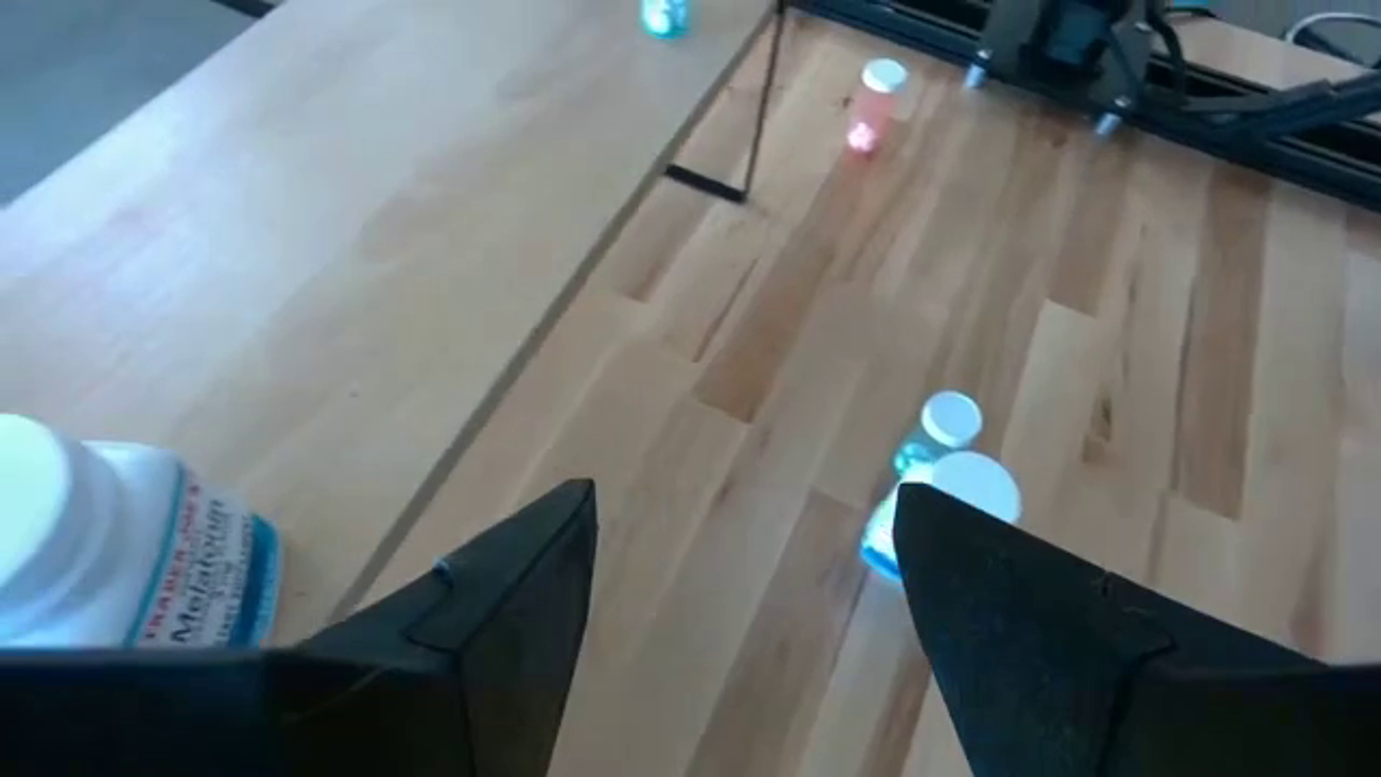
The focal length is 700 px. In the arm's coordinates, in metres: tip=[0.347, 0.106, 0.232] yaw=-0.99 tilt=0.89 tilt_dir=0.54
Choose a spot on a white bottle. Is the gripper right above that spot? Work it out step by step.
White bottle: at (137, 553)
Spot straight below the gripper: (690, 712)
Error right in the picture: about -0.118 m
Error up in the picture: about 0.003 m
Picture right, in the arm's axes = (cos(yaw), sin(yaw)) = (cos(-0.99), sin(-0.99)) = (0.549, -0.836)
Picture up, in the arm's axes = (-sin(yaw), cos(yaw)) = (0.836, 0.549)
Move = error right * picture right + error up * picture up = -0.118 * (0.549, -0.836) + 0.003 * (0.836, 0.549) = (-0.062, 0.100) m
Target = tip + move = (0.347, 0.106) + (-0.062, 0.100) = (0.285, 0.206) m
Length of the move = sqrt((-0.062)^2 + 0.100^2) = 0.118 m
Lined up (within 0.02 m)? 0.118 >= 0.02, so no
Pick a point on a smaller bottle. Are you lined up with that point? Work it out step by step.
Smaller bottle: at (946, 430)
Spot straight below the gripper: (690, 712)
Error right in the picture: about 0.118 m
Error up in the picture: about 0.115 m
Picture right, in the arm's axes = (cos(yaw), sin(yaw)) = (cos(-0.99), sin(-0.99)) = (0.549, -0.836)
Picture up, in the arm's axes = (-sin(yaw), cos(yaw)) = (0.836, 0.549)
Move = error right * picture right + error up * picture up = 0.118 * (0.549, -0.836) + 0.115 * (0.836, 0.549) = (0.161, -0.036) m
Target = tip + move = (0.347, 0.106) + (0.161, -0.036) = (0.508, 0.070) m
Length of the move = sqrt(0.161^2 + (-0.036)^2) = 0.165 m
Lined up (within 0.02 m)? 0.165 >= 0.02, so no
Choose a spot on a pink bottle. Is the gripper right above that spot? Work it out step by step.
Pink bottle: at (885, 74)
Spot straight below the gripper: (690, 712)
Error right in the picture: about 0.123 m
Error up in the picture: about 0.377 m
Picture right, in the arm's axes = (cos(yaw), sin(yaw)) = (cos(-0.99), sin(-0.99)) = (0.549, -0.836)
Picture up, in the arm's axes = (-sin(yaw), cos(yaw)) = (0.836, 0.549)
Move = error right * picture right + error up * picture up = 0.123 * (0.549, -0.836) + 0.377 * (0.836, 0.549) = (0.383, 0.104) m
Target = tip + move = (0.347, 0.106) + (0.383, 0.104) = (0.730, 0.210) m
Length of the move = sqrt(0.383^2 + 0.104^2) = 0.397 m
Lined up (within 0.02 m)? 0.397 >= 0.02, so no
